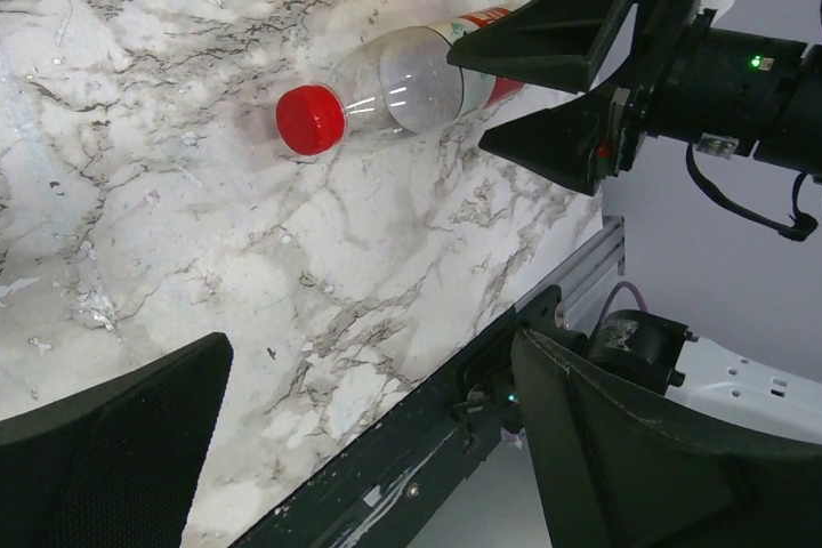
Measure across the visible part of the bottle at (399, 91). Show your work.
Physical size ≈ 5.7 cm
Endpoints: (385, 36), (411, 135)
Apparent size = √((411 - 385)² + (135 - 36)²) = 102 px
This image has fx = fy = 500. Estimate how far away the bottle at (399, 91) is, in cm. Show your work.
Distance from the camera = focal length × physical size / apparent size = 500 × 5.7 / 102 = 27.9 cm
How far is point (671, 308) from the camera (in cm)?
69.9
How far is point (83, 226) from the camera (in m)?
0.204
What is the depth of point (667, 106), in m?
0.253
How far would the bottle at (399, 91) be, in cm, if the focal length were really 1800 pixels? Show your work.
Distance from the camera = focal length × physical size / apparent size = 1800 × 5.7 / 102 = 100.6 cm
